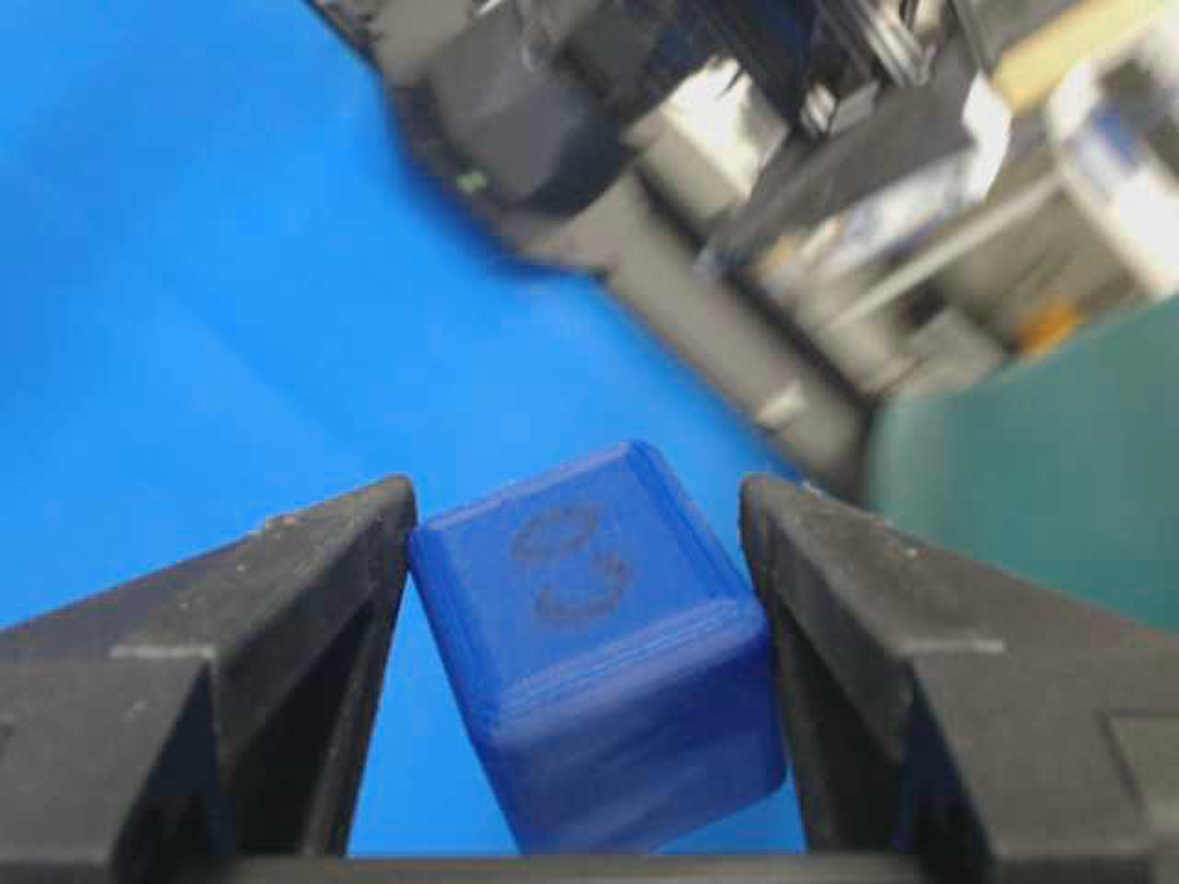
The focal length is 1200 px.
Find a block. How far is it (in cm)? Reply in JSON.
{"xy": [590, 645], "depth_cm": 13.0}
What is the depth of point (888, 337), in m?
2.624
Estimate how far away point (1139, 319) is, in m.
0.816
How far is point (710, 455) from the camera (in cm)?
74.8
